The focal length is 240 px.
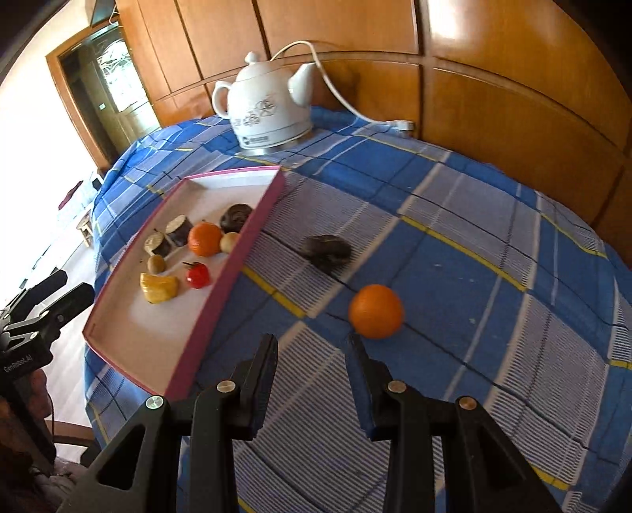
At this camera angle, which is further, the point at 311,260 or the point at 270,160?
the point at 270,160

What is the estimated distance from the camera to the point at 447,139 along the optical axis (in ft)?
1.12

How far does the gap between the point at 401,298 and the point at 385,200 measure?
0.13m

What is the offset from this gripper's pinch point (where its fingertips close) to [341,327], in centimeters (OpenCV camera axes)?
(2.4, 0.7, 6.8)

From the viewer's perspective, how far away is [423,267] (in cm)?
21.8

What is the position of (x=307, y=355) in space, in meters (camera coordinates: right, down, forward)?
(-0.003, 0.064, 0.187)

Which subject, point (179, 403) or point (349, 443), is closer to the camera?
point (179, 403)

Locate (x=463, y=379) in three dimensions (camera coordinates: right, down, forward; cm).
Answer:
(12.2, 8.3, 15.3)

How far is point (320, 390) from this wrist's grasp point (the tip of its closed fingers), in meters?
0.07

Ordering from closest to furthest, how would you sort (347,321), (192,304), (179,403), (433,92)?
(179,403) → (347,321) → (192,304) → (433,92)

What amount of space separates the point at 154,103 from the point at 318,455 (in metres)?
1.73

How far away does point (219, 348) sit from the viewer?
19.9cm

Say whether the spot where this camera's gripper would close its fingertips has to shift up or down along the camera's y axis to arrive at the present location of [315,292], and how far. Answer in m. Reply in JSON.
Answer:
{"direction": "up", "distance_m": 0.021}

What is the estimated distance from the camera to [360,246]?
0.797 feet

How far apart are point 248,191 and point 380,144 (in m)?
0.23

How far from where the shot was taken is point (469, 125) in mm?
289

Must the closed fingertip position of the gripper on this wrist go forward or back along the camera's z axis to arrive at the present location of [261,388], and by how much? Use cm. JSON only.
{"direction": "back", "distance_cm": 5.1}

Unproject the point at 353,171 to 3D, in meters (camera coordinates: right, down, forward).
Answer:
(0.059, -0.146, 0.315)

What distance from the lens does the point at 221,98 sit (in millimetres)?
411

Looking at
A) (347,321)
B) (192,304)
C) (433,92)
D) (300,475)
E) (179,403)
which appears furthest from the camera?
(433,92)

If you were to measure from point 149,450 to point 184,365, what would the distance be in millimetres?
143

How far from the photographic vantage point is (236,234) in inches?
9.60

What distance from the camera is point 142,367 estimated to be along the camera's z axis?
0.636 ft

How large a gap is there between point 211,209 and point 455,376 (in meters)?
0.35

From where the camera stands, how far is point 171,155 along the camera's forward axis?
549 mm

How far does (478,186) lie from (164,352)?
0.44 meters

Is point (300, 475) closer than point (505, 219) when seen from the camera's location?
Yes
